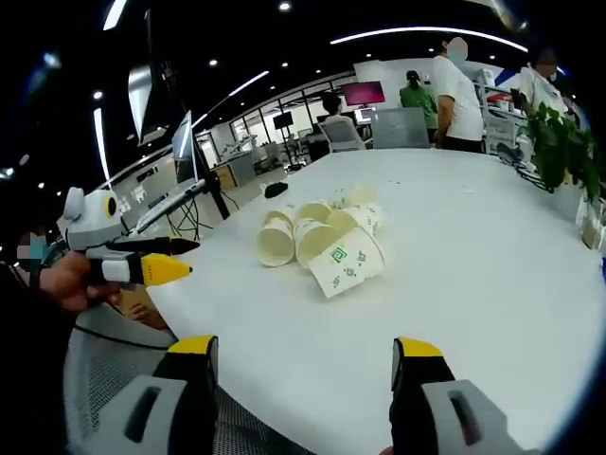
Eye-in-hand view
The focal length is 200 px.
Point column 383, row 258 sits 22.5 cm from the camera.
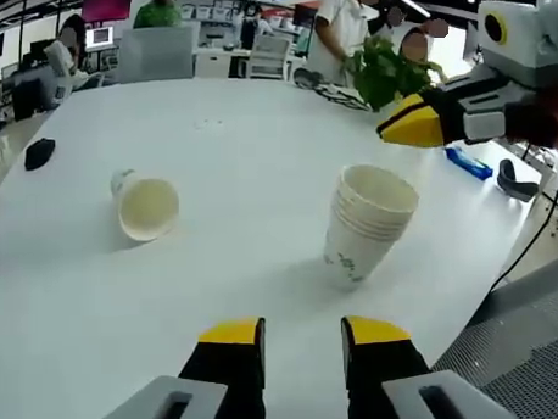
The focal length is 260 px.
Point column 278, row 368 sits 18.3 cm from the camera.
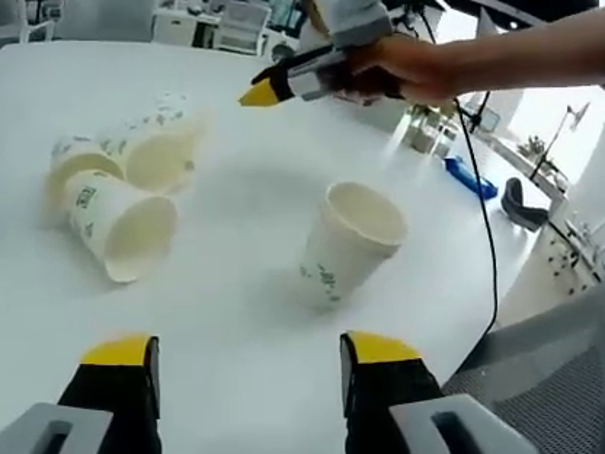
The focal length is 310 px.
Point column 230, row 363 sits 20.9 cm from the camera.
